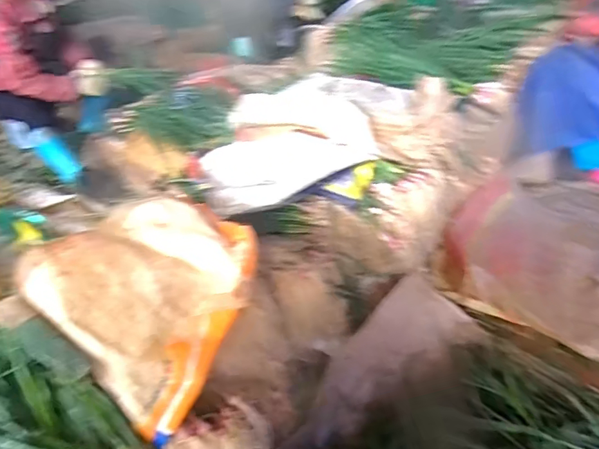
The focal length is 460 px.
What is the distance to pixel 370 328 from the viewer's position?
1058 mm

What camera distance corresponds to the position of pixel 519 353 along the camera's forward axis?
109.0 cm

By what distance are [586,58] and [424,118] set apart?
2.706ft

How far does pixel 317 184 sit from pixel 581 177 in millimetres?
1129

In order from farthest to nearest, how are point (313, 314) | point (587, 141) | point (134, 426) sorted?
point (587, 141) > point (313, 314) > point (134, 426)

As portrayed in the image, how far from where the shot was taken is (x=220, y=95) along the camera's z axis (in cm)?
180.7

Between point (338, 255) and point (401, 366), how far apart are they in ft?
0.96

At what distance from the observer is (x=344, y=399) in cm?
95.0

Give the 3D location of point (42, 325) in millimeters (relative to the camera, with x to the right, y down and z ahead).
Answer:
(-443, 174, 798)

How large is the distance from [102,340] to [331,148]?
649mm

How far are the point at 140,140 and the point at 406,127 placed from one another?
108.5 centimetres

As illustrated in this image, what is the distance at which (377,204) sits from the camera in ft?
3.57

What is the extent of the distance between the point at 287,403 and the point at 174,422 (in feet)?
0.65

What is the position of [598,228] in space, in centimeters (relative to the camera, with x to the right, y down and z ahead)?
(105.3, 1.2, 163.0)

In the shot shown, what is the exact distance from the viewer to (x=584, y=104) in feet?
5.13

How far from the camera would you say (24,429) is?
2.232ft

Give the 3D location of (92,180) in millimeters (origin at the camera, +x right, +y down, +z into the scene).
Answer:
(-749, -160, 1676)

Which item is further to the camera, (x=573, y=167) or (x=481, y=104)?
(x=573, y=167)

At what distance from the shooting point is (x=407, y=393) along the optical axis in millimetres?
974

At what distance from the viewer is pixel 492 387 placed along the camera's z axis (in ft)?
3.03

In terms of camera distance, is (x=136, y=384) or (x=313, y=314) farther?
(x=313, y=314)

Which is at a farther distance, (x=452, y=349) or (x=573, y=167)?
(x=573, y=167)

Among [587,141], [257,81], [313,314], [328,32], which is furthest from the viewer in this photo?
[328,32]
